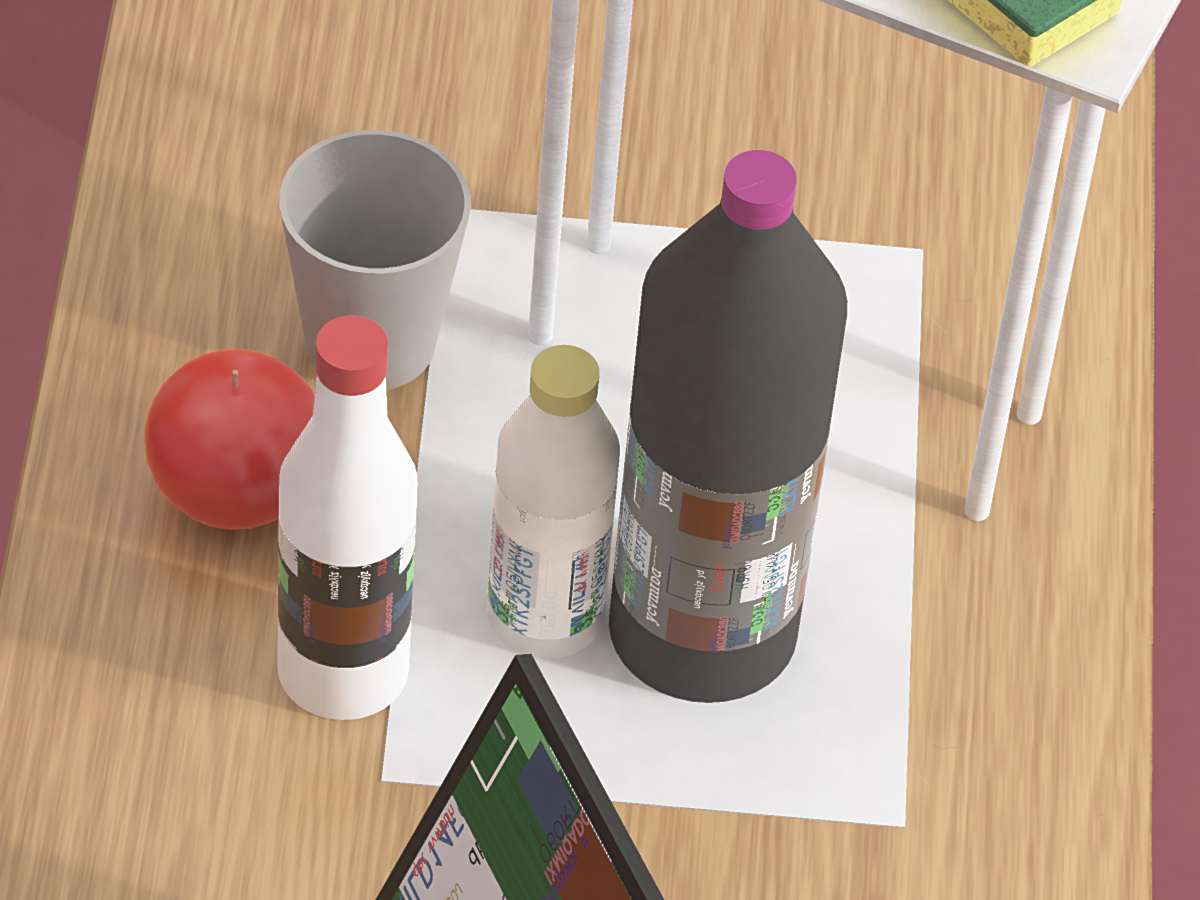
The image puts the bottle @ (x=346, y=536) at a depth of 2.05 m.
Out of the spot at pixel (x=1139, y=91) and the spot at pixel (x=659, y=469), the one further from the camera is the spot at pixel (x=1139, y=91).
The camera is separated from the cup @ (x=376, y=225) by 2.28 m.
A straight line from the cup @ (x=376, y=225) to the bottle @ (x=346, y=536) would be 0.27 m long.
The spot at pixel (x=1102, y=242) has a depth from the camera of 2.36 m.
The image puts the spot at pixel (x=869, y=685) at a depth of 2.18 m.
